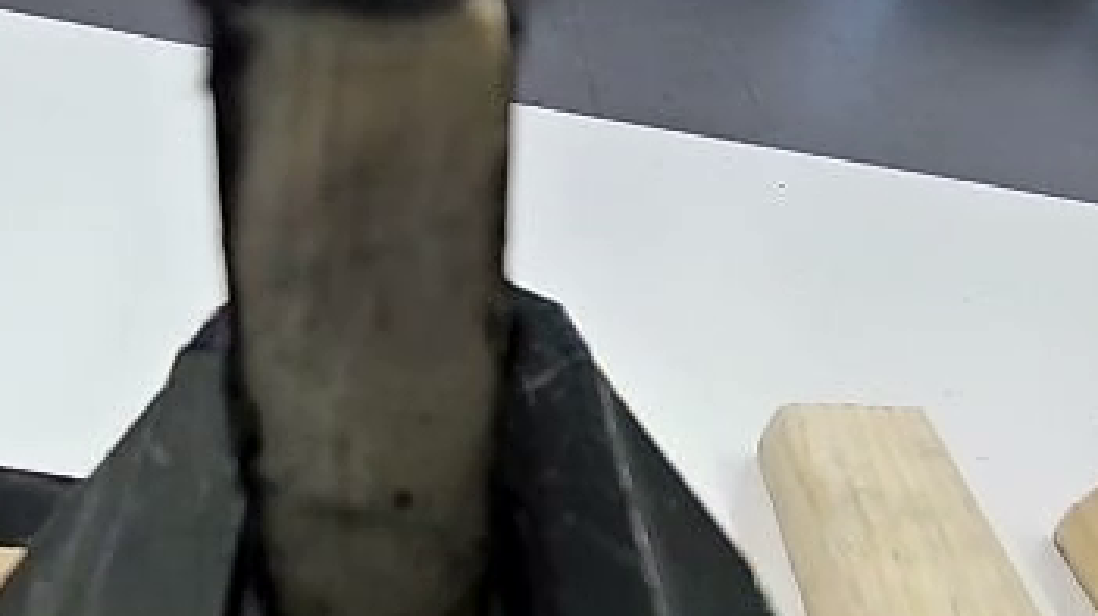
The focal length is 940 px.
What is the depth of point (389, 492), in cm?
5.8
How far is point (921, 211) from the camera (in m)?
0.309
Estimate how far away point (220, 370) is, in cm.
6.7
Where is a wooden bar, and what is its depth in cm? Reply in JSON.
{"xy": [361, 132], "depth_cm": 4.9}
